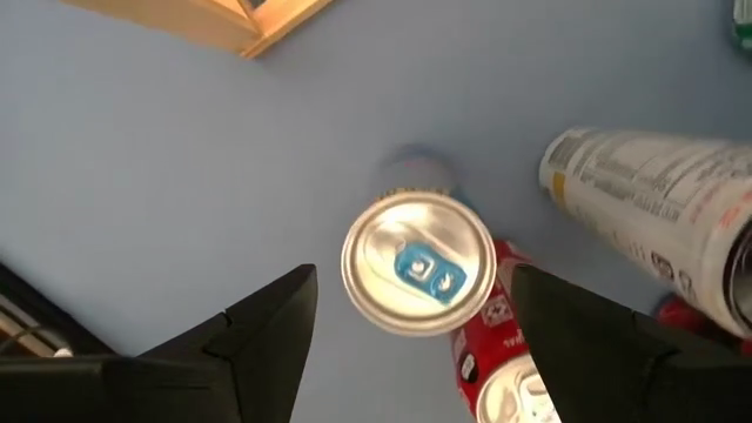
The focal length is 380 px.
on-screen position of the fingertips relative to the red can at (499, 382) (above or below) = Above.
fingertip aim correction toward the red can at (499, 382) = 4 centimeters right, then 6 centimeters down.
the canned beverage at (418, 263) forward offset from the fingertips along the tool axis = 2 centimeters.
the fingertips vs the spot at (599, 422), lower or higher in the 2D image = Higher.
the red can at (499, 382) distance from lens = 15 centimeters.
